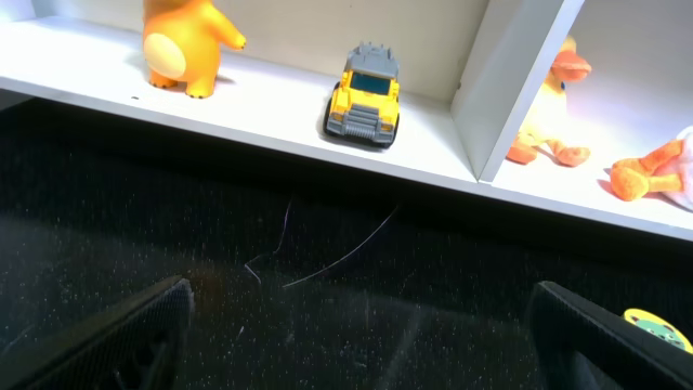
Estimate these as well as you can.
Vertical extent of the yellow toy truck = 67 mm
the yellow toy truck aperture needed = 52 mm
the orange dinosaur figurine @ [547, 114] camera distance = 335 mm
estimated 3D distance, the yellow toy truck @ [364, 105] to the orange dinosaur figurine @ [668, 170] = 268 mm
